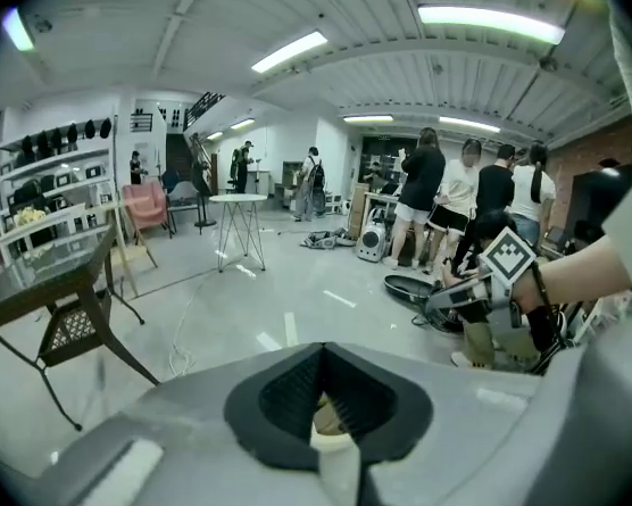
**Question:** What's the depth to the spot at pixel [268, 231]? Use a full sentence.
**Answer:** The distance from the camera to the spot at pixel [268, 231] is 270 centimeters.

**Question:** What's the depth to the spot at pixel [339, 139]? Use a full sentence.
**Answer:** The distance from the camera to the spot at pixel [339, 139] is 397 centimeters.

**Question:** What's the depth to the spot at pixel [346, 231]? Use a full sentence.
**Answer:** The distance from the camera to the spot at pixel [346, 231] is 280 centimeters.

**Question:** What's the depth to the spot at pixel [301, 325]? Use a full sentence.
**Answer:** The distance from the camera to the spot at pixel [301, 325] is 102 centimeters.

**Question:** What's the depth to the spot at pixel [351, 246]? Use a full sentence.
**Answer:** The distance from the camera to the spot at pixel [351, 246] is 241 centimeters.

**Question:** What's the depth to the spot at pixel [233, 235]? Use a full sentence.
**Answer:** The distance from the camera to the spot at pixel [233, 235] is 235 centimeters.

